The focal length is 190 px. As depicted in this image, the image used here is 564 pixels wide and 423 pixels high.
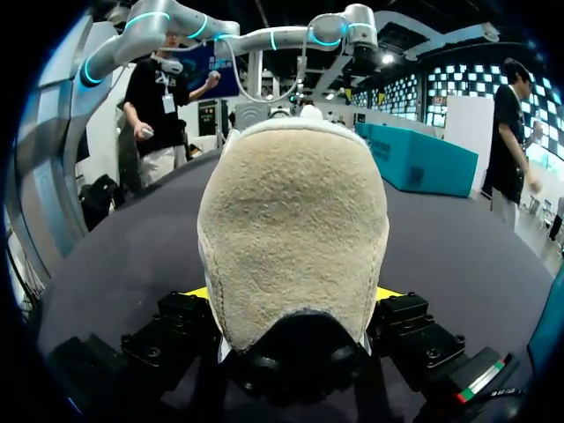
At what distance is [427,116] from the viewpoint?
4327 millimetres

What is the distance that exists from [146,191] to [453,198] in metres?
0.791

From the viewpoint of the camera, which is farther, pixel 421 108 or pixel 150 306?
pixel 421 108

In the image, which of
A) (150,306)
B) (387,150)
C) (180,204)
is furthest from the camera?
(387,150)

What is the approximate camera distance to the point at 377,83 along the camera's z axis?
5286mm

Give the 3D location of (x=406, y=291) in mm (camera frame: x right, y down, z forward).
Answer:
(105, 69, 140)

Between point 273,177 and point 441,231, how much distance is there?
0.971 feet

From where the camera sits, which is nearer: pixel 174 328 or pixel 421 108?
pixel 174 328

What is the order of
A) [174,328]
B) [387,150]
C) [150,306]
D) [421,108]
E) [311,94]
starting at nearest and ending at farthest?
[174,328]
[150,306]
[387,150]
[421,108]
[311,94]

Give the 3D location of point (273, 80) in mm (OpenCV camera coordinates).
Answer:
(-752, -4968, 5435)

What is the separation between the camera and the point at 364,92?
18.883 feet

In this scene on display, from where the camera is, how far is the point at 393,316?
62 mm

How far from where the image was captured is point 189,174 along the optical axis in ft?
1.501

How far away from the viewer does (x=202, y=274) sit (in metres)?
0.156

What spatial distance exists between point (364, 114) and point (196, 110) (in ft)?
17.148

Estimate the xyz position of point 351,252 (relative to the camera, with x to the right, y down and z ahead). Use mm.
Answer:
(19, 12, 58)

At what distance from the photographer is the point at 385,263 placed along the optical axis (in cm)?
17.6

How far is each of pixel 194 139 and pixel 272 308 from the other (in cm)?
466.2

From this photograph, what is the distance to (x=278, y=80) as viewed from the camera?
5471 millimetres

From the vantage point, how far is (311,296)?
0.181 feet

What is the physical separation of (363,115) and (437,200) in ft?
21.055

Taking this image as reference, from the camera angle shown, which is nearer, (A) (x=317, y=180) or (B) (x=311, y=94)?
(A) (x=317, y=180)

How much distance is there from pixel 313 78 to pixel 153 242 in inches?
299.51
